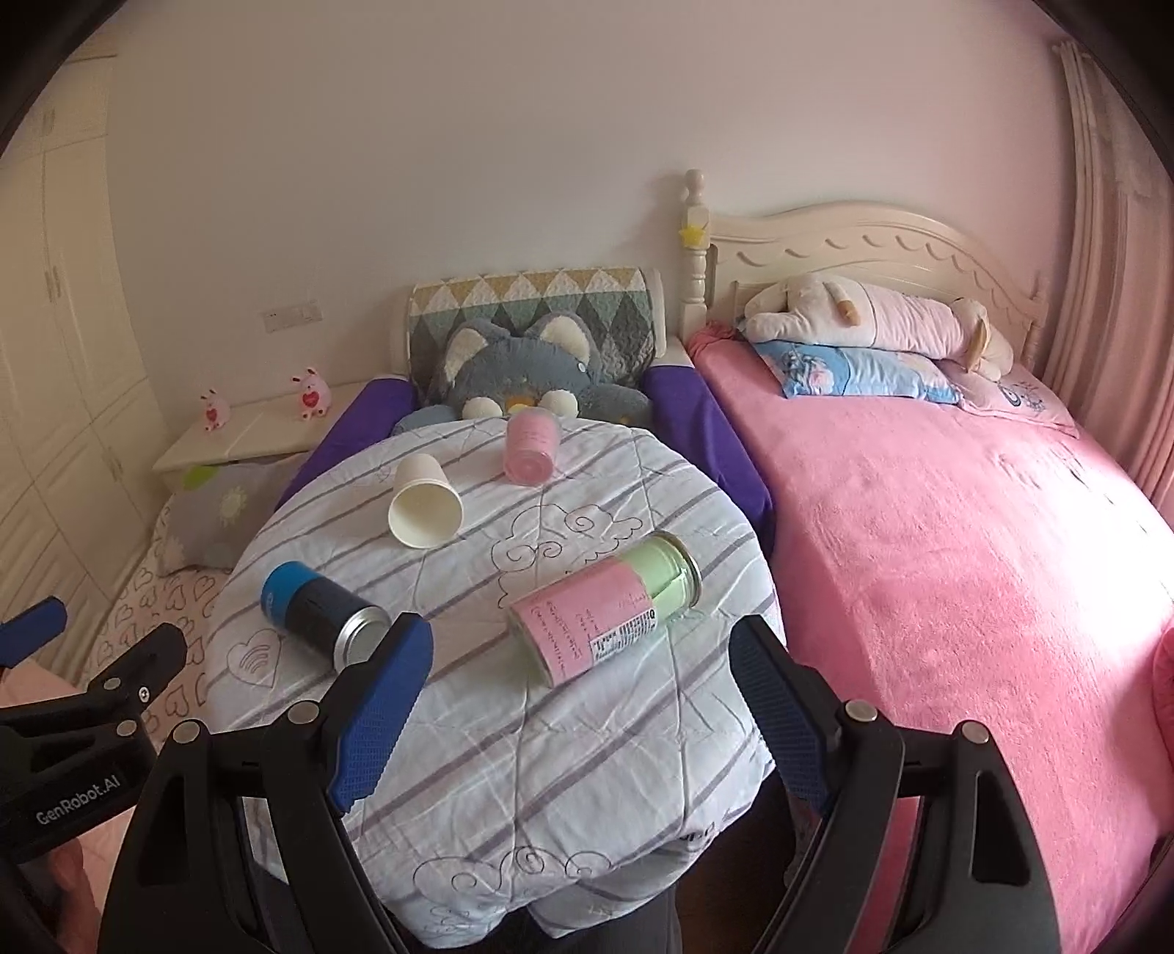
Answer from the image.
Question: Tell me the distance from the viewpoint to the grey plush cat cushion seen at (491, 372). Use inches. Tell me briefly.
Answer: The grey plush cat cushion seen at (491, 372) sits about 41.4 in away.

Question: Is the pink cup seen at (532, 432) more than 4.7 in in width?
Answer: nope

Question: How long is the pink cup seen at (532, 432) in inches? Tell me briefly.
Answer: Probably 3.6 in.

Question: Estimate the real-world distance between the pink cup seen at (532, 432) and the pink blanket seen at (960, 564). Use inches. Tell me briefly.
Answer: Looks like 27.8 in.

Question: depth from camera for the pink blanket seen at (960, 564)
Use inches. Tell me briefly.
Answer: It's about 21.4 in away.

